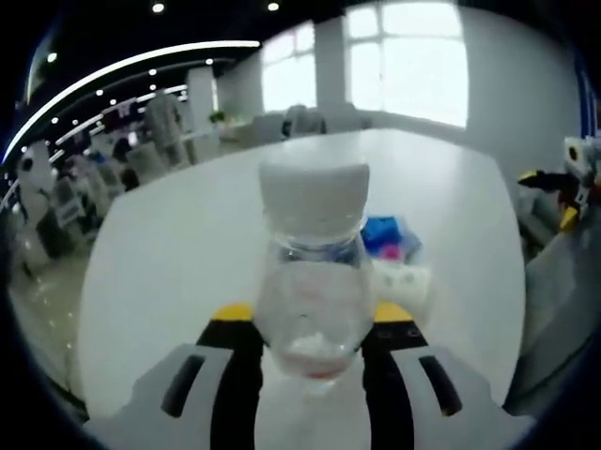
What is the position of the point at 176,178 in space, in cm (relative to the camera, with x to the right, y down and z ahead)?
(-53.7, -17.0, 67.1)

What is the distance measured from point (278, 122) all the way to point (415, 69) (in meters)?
1.931

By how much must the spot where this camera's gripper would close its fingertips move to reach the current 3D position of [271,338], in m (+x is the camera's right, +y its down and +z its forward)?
(-0.013, 0.001, -0.050)

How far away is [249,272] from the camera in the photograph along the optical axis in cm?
27.0

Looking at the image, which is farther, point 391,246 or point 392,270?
point 391,246

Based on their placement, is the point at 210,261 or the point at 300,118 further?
the point at 300,118

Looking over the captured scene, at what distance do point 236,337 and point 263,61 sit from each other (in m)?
5.169

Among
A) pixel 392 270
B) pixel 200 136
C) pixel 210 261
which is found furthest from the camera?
pixel 200 136

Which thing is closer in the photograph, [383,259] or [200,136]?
[383,259]

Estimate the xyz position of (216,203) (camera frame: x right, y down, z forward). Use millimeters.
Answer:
(-228, -41, 458)

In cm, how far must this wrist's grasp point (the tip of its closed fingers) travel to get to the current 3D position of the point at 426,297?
11.9

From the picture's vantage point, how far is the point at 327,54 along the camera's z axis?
7.921ft

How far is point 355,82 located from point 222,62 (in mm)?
4356

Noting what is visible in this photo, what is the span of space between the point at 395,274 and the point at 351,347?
0.440ft

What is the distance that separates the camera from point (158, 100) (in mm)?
1580

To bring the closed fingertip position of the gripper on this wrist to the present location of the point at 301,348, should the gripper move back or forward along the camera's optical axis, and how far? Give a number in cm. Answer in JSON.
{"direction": "back", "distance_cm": 5.6}

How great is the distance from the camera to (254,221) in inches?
15.09

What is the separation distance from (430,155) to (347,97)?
2.298m

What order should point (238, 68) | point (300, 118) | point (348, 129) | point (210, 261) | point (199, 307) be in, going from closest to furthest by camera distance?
point (199, 307) < point (210, 261) < point (348, 129) < point (300, 118) < point (238, 68)

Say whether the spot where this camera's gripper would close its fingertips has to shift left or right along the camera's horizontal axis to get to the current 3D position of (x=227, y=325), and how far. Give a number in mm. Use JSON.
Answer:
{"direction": "left", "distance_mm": 35}

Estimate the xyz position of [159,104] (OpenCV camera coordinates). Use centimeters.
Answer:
(-181.3, -141.1, 160.4)

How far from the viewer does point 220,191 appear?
519 mm

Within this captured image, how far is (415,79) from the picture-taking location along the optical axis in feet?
5.728

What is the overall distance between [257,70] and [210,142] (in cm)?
265.2

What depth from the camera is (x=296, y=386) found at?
0.139 metres

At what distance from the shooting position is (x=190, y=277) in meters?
0.257

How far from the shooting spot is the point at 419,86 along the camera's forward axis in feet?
5.788
